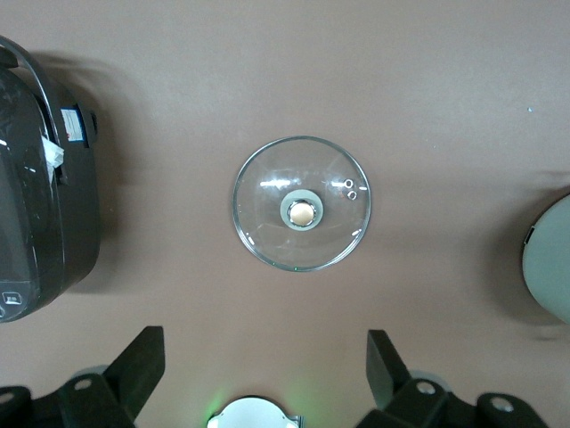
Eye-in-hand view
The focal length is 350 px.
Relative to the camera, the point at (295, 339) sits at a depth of 67 centimetres.
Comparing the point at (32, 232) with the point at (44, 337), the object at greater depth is the point at (44, 337).
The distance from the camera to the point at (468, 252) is 62 centimetres.
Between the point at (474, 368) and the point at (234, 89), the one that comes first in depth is the point at (234, 89).
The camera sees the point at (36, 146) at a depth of 42 centimetres.
